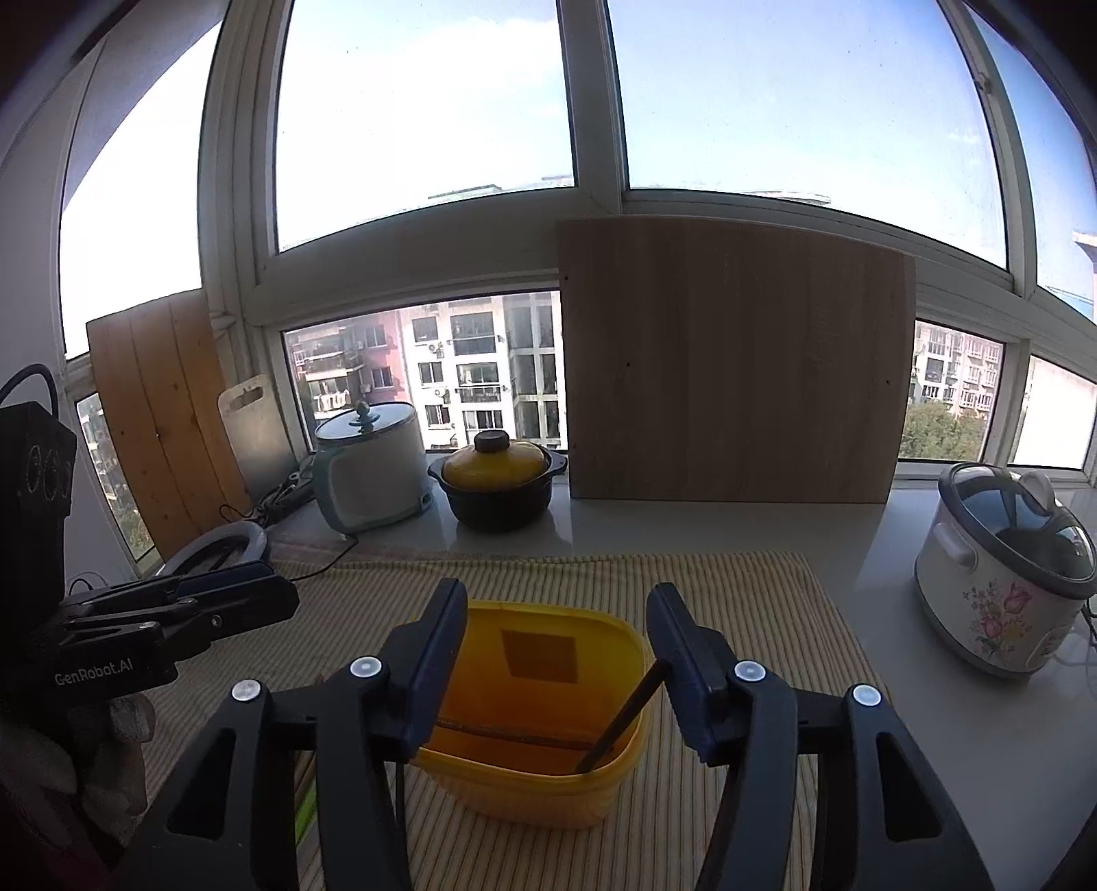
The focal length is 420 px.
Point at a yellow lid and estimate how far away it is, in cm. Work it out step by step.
Position in the image: (489, 465)
Opposite edges: (443, 466), (543, 454)
Apparent size = sqrt((543 - 443)**2 + (466 - 454)**2) = 101 px
True size ~ 14.5 cm
Distance = focal length * true size / apparent size = 420 * 14.5 / 101 = 60.3 cm
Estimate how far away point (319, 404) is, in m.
0.803
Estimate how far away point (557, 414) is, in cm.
73.1
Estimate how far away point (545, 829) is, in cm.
22.7
